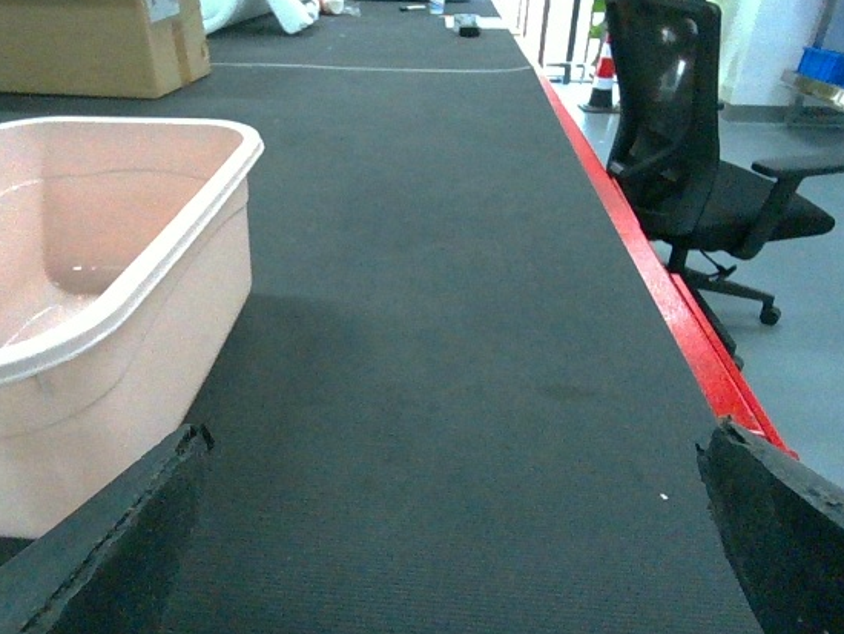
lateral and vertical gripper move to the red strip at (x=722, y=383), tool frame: right: 23.1cm, then down: 21.1cm
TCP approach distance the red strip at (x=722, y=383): 29.5cm
